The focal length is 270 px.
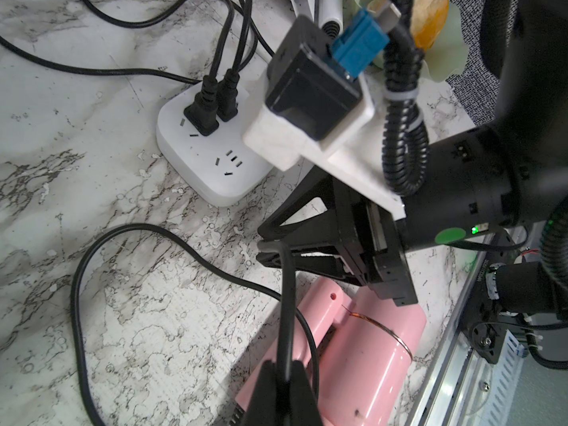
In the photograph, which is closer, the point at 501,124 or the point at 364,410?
the point at 501,124

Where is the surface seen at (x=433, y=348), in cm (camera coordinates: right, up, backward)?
(17.7, -15.1, -31.9)

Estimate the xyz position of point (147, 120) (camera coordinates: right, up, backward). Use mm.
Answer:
(-123, 78, -238)

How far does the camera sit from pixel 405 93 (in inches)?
3.77

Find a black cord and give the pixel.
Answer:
[284,309]

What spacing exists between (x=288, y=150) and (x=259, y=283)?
6.37 inches

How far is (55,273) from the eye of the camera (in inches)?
7.09

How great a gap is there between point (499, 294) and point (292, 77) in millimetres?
427

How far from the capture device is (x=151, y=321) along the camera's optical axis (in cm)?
19.8

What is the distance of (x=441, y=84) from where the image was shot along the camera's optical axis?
0.488 metres

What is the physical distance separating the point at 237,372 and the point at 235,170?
0.520ft

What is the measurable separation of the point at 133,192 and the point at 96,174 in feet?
0.098

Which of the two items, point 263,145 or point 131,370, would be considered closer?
point 263,145

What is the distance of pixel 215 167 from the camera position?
0.224 m

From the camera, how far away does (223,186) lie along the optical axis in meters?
0.223

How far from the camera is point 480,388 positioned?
0.335 m

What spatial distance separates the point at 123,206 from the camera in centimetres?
21.1

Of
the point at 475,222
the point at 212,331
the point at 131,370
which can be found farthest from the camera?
the point at 212,331
